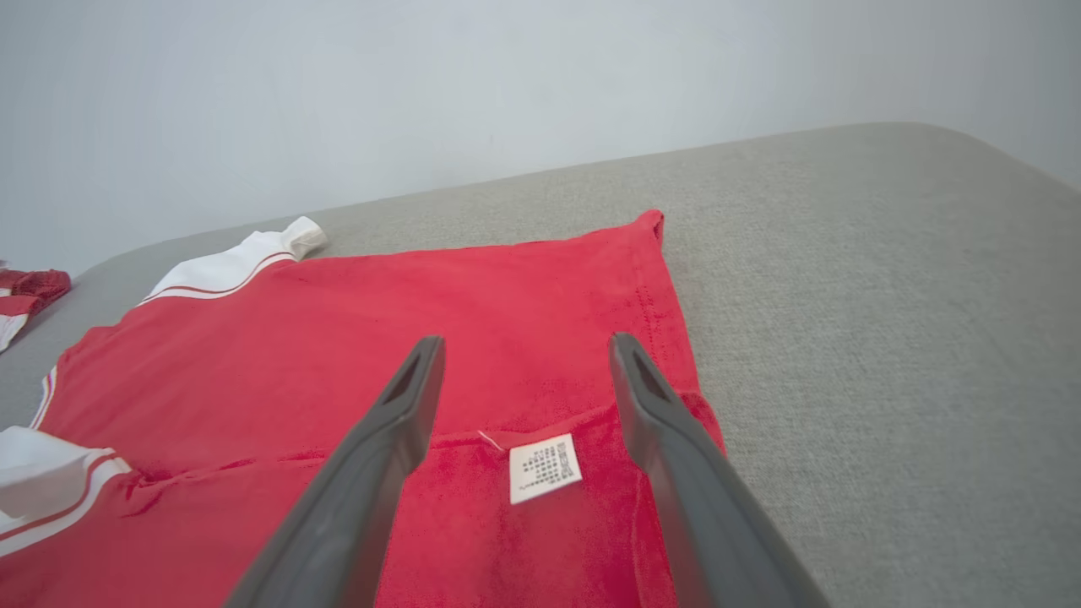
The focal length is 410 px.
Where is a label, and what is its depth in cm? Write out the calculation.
Position in the image: (545, 467)
Opposite edges: (509, 477), (576, 459)
Apparent span = √((576 - 509)² + (477 - 459)²) = 69 px
Actual span ≈ 2.9 cm
Depth = focal length · actual span / apparent span = 410 · 2.9 / 69 = 17.2 cm
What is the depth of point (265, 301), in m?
0.302
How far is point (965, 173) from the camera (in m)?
0.286
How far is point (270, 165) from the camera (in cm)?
62.3
